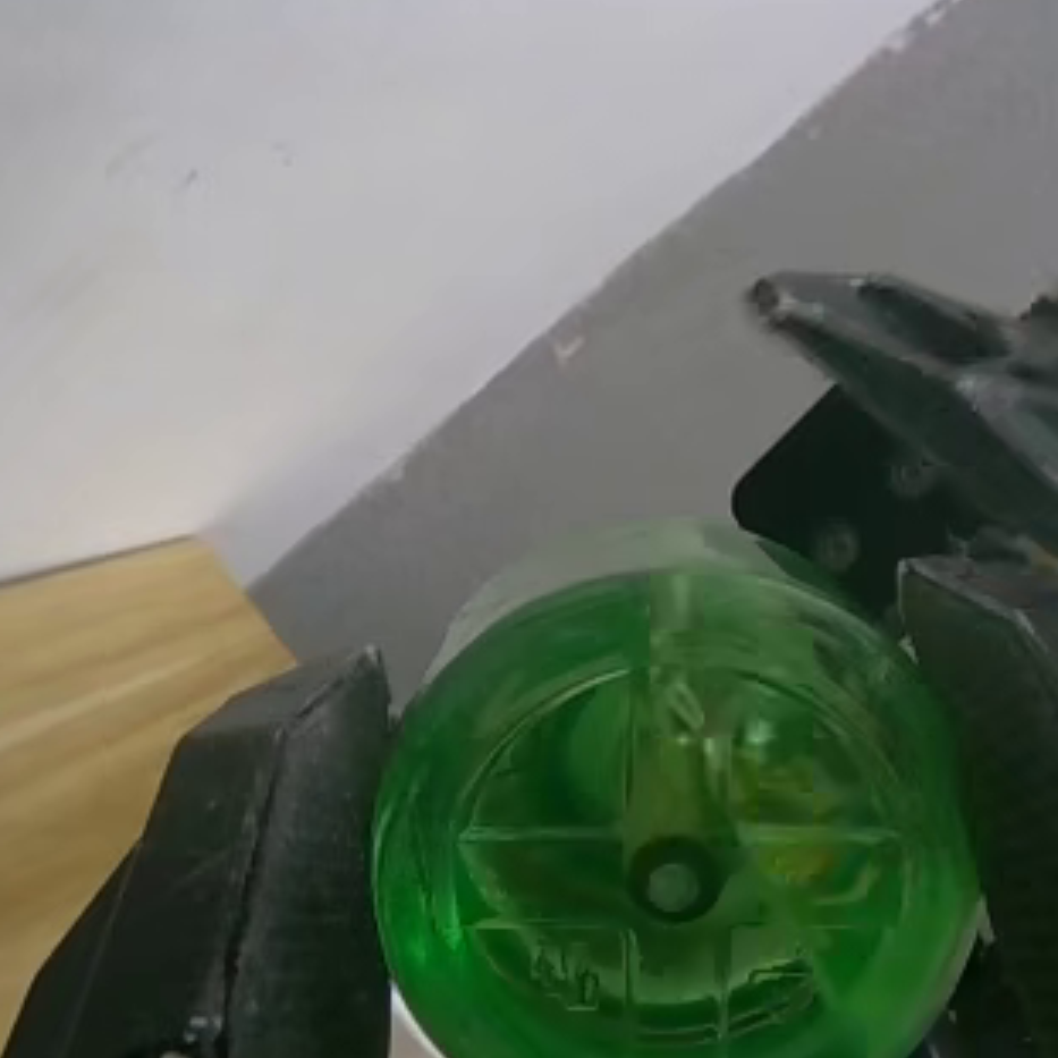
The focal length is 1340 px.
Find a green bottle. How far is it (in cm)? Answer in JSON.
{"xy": [682, 896], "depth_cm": 9.4}
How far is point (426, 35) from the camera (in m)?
0.336
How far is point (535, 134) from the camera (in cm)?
45.4
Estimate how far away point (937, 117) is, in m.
0.670
